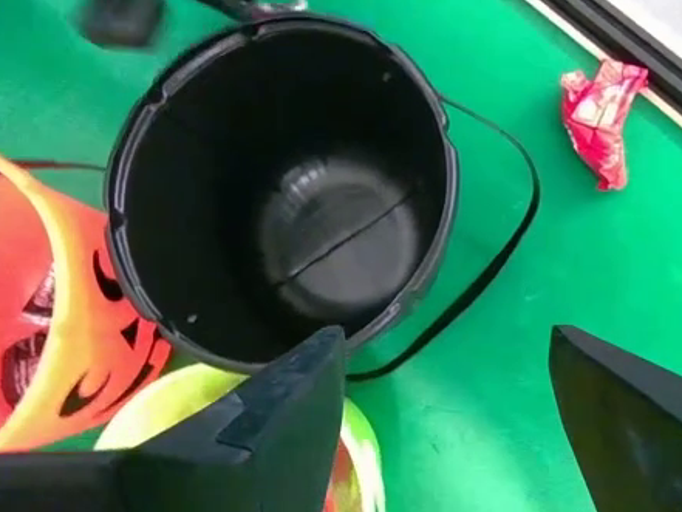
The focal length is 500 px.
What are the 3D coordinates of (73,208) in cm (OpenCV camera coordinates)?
(-14.7, -2.7, 30.0)

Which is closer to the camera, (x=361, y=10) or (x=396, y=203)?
(x=396, y=203)

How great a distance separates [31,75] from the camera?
47.5cm

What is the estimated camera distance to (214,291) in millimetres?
311

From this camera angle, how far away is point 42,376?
9.97 inches

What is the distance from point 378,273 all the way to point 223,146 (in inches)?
5.03

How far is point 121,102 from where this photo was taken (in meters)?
0.446

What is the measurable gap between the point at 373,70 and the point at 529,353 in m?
0.206

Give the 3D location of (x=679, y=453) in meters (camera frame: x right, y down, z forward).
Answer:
(0.044, 0.026, 0.059)

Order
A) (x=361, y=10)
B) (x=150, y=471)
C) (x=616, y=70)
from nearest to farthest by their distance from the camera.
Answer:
1. (x=150, y=471)
2. (x=616, y=70)
3. (x=361, y=10)

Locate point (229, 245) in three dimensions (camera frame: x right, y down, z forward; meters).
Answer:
(-0.073, -0.007, 0.349)

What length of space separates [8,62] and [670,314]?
578mm

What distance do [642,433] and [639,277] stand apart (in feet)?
0.967

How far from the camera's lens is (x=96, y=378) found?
0.291 meters

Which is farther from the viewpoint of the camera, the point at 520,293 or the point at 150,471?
the point at 520,293

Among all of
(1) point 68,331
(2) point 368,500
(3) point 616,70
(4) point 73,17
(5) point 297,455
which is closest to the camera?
(5) point 297,455

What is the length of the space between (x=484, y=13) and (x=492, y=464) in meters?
0.332

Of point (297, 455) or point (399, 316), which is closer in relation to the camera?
point (297, 455)

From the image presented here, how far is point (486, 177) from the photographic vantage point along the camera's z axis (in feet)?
1.166

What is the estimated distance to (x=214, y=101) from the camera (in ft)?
0.970

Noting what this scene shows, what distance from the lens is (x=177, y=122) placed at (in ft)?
0.943

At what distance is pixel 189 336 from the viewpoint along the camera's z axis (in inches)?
9.60

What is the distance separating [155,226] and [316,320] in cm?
11.9
